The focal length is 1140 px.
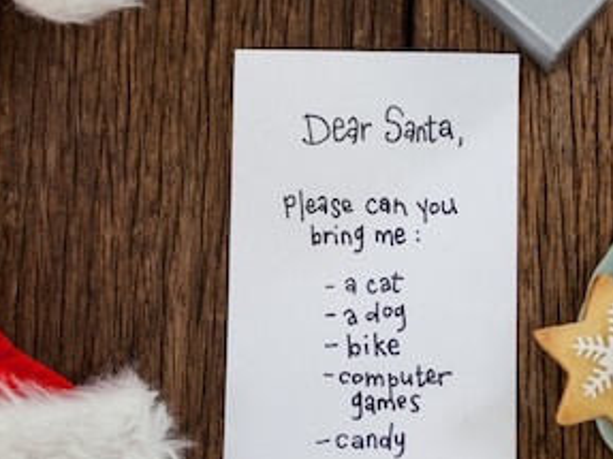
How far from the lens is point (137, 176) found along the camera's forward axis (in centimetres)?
77

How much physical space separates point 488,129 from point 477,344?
0.47 feet

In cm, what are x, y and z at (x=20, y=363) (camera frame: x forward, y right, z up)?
(73, -18, -9)

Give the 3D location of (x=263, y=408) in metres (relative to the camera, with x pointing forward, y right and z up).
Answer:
(0.76, -0.03, -0.12)

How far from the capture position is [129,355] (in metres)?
0.76

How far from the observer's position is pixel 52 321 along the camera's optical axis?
0.76 m

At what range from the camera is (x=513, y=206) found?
0.77m

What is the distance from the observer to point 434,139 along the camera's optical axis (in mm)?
767

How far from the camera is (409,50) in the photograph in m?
0.77

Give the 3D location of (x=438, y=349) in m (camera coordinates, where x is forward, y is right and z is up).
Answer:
(0.76, 0.09, -0.08)

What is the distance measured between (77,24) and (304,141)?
172 mm

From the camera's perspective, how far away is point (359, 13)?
2.52 feet

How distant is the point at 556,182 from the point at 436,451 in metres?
0.20

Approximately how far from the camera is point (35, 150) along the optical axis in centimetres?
77

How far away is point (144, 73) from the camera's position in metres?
0.77

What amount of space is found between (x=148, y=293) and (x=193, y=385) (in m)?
0.07

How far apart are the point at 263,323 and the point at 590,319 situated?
0.21 m

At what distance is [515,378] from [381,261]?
12 centimetres
